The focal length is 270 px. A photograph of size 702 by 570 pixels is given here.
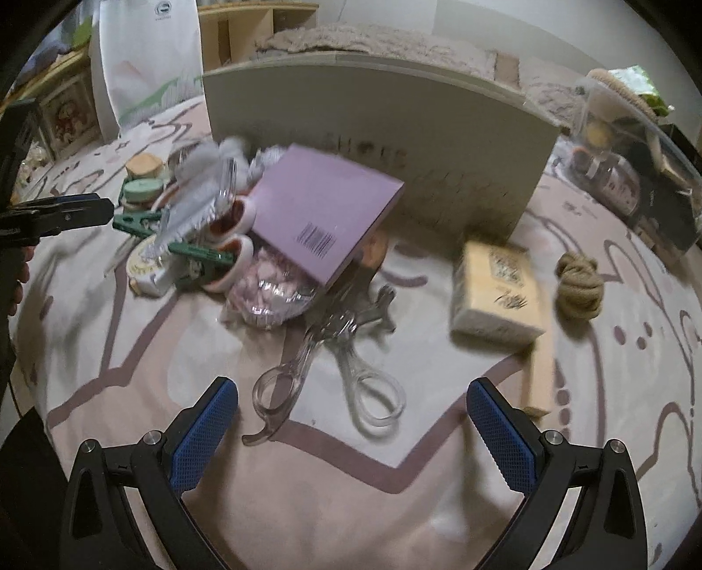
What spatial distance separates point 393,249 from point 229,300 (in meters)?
0.11

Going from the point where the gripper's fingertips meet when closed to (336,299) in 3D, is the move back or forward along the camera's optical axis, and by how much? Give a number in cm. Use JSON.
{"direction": "forward", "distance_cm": 2.9}

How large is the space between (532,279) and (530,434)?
0.380 ft

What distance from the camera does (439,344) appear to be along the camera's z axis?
0.481 ft

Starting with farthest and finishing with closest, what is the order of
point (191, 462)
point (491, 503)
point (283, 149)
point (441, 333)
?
point (283, 149) > point (441, 333) > point (491, 503) > point (191, 462)

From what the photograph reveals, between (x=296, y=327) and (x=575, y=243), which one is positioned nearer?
(x=296, y=327)

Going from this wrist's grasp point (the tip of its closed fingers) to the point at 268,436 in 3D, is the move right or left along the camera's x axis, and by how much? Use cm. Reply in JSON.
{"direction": "left", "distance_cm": 4.1}

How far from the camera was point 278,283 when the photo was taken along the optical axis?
0.456ft

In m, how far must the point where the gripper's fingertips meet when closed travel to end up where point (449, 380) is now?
0.05

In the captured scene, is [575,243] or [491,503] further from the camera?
[575,243]

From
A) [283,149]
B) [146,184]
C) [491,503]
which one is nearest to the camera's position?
[491,503]

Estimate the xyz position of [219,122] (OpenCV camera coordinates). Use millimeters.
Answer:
(-135, -180, 205)

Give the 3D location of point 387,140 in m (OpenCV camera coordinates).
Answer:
(0.023, -0.110, 0.160)

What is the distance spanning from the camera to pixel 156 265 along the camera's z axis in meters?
0.15

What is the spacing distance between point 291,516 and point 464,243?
0.600 feet

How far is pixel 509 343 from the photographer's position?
143 mm

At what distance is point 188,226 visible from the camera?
0.477ft

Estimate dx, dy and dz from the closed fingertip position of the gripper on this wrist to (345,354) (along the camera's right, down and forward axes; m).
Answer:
(-0.006, -0.009, 0.010)

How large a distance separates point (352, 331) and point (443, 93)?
0.15 meters

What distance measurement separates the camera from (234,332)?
140 mm

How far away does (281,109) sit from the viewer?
172 mm

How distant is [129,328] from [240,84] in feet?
0.70

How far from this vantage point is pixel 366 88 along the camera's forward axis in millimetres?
136

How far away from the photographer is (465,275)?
0.490ft

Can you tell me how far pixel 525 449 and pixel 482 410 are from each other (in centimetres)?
3.3

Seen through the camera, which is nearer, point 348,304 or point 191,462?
point 191,462

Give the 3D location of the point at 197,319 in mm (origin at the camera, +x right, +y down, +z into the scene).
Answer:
(-94, 11, 143)
